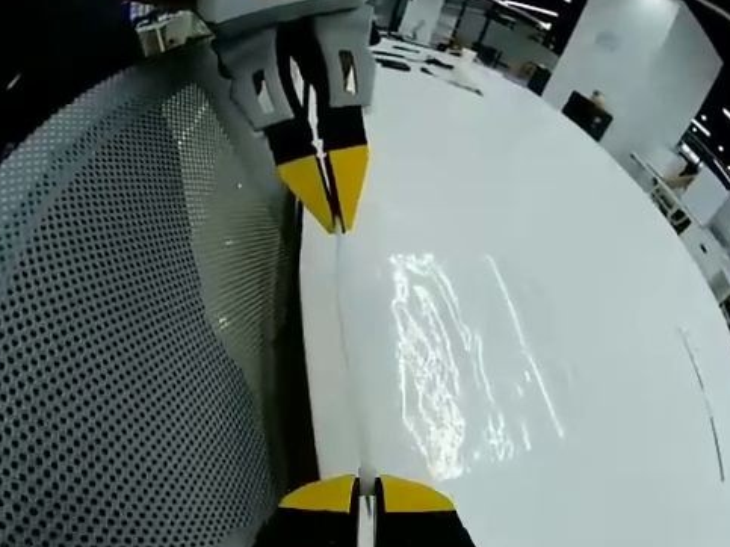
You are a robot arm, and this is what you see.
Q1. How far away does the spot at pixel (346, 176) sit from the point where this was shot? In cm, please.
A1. 16cm

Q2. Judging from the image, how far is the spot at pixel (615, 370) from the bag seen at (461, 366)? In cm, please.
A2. 19cm

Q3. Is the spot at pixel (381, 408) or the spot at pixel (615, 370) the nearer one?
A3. The spot at pixel (381, 408)

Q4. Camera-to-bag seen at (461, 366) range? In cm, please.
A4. 20cm

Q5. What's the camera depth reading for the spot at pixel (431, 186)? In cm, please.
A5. 34cm

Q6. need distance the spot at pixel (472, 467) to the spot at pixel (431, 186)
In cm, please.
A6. 28cm

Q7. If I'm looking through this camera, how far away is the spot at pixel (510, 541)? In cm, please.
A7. 13cm

